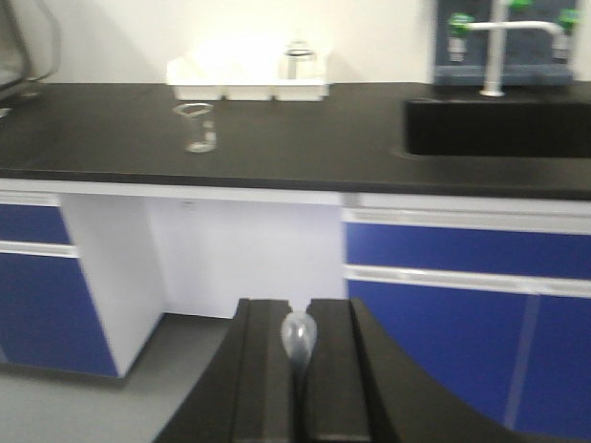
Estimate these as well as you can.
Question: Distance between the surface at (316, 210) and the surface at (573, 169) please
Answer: approximately 65.7 centimetres

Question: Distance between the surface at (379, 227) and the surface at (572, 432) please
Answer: approximately 68.4 centimetres

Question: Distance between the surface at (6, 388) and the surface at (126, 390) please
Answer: approximately 37.5 centimetres

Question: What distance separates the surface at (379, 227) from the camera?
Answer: approximately 95.8 centimetres

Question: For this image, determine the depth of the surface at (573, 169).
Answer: approximately 89.2 centimetres

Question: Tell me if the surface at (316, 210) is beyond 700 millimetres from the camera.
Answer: yes

